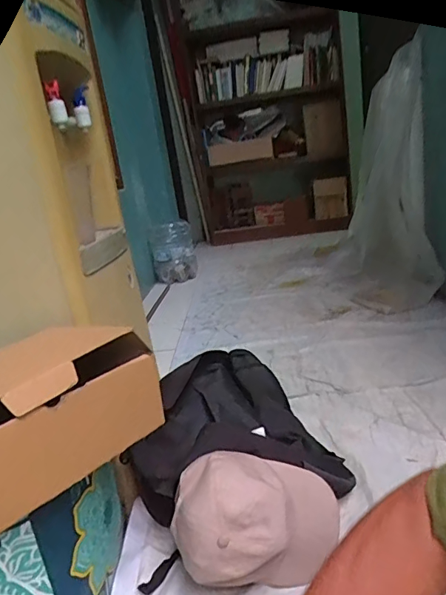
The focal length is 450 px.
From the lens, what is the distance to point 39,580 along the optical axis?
0.538 metres

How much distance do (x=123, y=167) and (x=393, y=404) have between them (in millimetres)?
1726

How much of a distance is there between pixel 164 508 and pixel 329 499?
27.6 cm

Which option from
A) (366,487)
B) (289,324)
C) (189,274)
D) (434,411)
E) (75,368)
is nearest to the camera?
(75,368)

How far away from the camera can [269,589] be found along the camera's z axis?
2.183 ft

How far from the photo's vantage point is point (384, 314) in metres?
1.692

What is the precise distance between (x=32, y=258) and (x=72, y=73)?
34.2 centimetres

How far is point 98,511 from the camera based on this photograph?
24.93 inches

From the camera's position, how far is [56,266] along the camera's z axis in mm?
733

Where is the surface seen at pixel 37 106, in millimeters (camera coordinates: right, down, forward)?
(-270, -278, 659)

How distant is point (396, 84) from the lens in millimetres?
1680

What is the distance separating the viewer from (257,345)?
1558 mm

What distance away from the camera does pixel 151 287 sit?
2.531 metres

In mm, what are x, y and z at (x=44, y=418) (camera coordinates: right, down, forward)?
(-184, 125, 468)

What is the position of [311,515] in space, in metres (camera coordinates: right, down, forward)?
(0.130, 0.322, 0.673)

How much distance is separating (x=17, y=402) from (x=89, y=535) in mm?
276

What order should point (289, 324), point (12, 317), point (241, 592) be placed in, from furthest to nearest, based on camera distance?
point (289, 324) > point (12, 317) > point (241, 592)

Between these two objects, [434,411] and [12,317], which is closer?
[12,317]

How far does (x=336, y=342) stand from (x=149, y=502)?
0.892m

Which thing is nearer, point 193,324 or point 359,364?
point 359,364

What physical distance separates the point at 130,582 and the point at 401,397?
730 millimetres

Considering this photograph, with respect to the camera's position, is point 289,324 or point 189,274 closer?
point 289,324

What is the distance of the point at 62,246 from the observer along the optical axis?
0.729 m
